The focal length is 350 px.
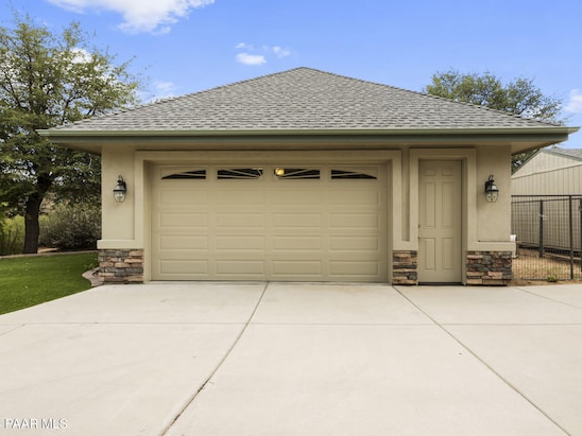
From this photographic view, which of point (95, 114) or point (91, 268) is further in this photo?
point (95, 114)

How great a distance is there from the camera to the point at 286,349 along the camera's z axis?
11.5 feet

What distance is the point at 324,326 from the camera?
4251 mm

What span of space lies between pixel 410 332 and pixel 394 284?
270 cm

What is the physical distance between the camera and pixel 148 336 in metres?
3.94

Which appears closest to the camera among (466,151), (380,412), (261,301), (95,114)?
(380,412)

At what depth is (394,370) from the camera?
118 inches

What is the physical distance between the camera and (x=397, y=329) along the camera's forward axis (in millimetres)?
4098

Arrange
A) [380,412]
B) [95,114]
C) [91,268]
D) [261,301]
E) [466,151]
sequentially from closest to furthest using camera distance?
[380,412]
[261,301]
[466,151]
[91,268]
[95,114]

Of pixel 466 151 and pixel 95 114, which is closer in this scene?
pixel 466 151

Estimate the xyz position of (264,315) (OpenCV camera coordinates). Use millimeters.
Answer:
(-346, 1326, 4721)

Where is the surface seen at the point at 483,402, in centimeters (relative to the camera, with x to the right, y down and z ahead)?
(139, 133, 246)

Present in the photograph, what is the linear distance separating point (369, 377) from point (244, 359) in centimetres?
116

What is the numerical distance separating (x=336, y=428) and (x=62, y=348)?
2.98m

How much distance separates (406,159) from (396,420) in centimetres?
524

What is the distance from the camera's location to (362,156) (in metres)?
6.68

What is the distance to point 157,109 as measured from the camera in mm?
7509

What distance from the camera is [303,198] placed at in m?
7.01

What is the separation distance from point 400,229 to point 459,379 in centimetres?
394

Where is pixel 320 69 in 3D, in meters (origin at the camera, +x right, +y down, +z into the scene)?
(0.91, -4.57, 10.64)

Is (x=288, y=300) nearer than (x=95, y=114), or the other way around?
(x=288, y=300)

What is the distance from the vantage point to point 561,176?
11.3m

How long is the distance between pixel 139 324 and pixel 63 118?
11.6 meters
